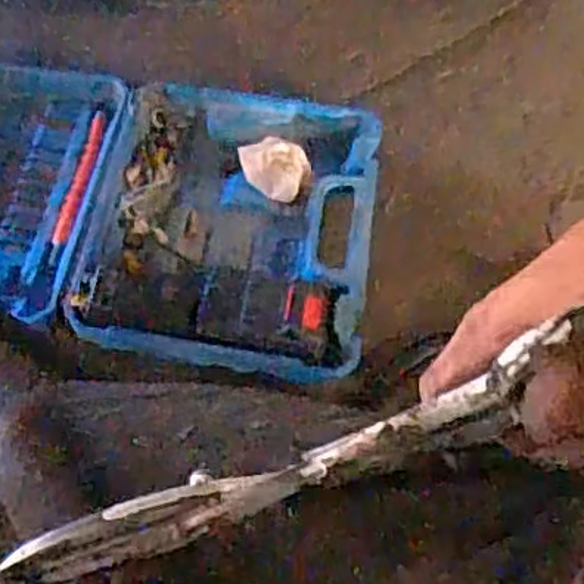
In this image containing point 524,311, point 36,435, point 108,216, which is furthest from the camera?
point 108,216

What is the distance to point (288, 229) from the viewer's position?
78.2 cm

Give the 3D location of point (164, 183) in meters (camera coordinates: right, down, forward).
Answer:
(-0.120, -0.102, 0.798)

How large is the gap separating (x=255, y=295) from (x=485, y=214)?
0.25 m

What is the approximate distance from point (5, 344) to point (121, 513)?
1.185ft

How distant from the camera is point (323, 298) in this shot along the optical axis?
28.70 inches

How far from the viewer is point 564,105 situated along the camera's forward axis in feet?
2.99

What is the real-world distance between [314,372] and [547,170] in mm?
340

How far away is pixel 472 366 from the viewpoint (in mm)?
395

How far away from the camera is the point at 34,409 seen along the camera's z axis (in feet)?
2.25

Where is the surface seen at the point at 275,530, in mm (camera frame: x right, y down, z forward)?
(-9, 111, 419)

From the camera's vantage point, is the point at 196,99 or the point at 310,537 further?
the point at 196,99

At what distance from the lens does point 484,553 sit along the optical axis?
405 mm

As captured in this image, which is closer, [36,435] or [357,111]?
[36,435]

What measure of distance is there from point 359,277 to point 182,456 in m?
0.21

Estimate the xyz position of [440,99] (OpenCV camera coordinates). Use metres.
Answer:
(0.153, -0.200, 0.894)

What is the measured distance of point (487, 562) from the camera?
1.326 ft

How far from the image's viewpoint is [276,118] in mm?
840

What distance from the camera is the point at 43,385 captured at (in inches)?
27.05

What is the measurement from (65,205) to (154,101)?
0.14m

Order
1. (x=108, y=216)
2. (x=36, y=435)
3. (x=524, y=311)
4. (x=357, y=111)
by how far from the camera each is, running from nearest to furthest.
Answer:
(x=524, y=311) < (x=36, y=435) < (x=108, y=216) < (x=357, y=111)

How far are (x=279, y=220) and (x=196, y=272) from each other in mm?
93

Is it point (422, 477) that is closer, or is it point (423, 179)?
point (422, 477)
